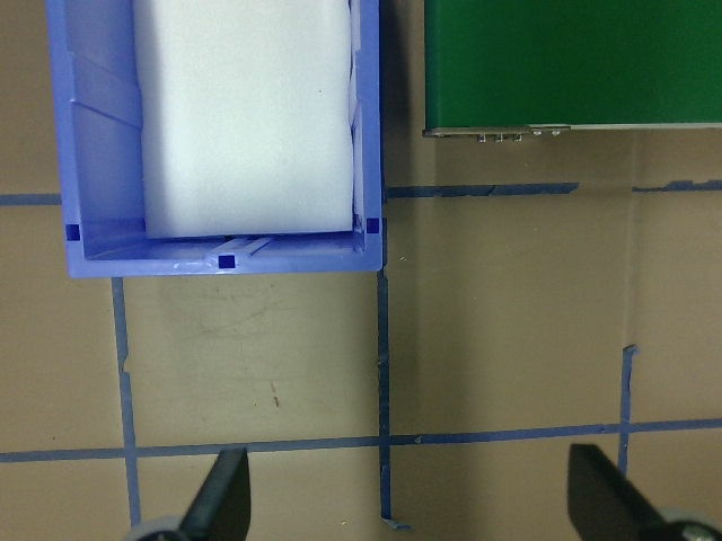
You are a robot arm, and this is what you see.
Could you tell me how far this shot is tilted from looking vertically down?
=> approx. 8 degrees
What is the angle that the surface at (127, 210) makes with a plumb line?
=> approx. 3 degrees
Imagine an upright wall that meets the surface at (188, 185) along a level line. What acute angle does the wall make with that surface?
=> approx. 88 degrees
